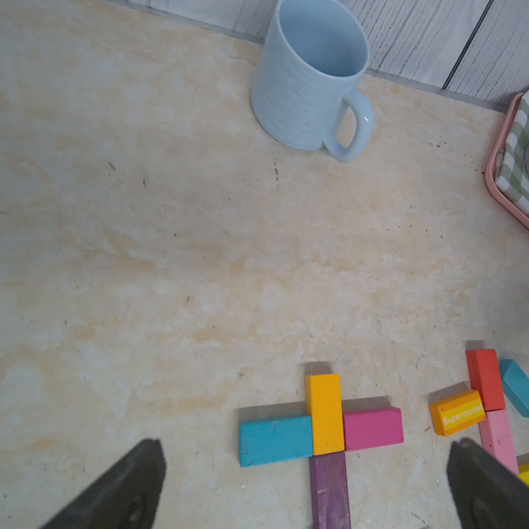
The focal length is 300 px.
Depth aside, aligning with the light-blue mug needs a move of 0.9 cm left and 10.4 cm up.
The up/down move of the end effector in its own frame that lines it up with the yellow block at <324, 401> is 11.8 cm down.
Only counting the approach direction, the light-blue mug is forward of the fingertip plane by 25.2 cm.
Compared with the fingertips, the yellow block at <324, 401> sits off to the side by 2.5 cm right.
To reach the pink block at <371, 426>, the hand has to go right.
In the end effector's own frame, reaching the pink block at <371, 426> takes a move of 6.8 cm right, 14.4 cm down and 11.8 cm forward.
